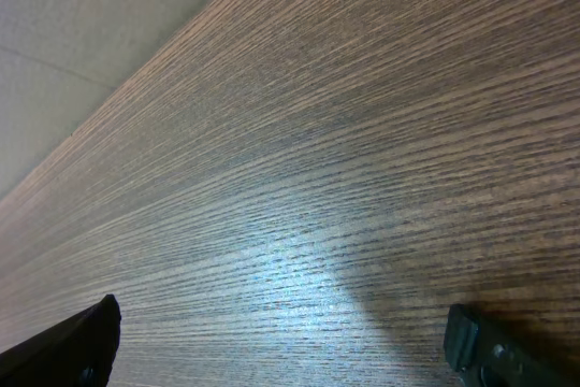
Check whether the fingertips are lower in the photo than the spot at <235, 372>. No.
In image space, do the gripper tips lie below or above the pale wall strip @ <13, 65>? The gripper tips appear below the pale wall strip @ <13, 65> in the 2D image.
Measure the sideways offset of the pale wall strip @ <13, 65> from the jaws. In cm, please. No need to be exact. 18 cm to the left, roughly.
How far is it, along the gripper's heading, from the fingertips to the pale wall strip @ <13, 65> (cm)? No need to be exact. Around 17 cm forward.
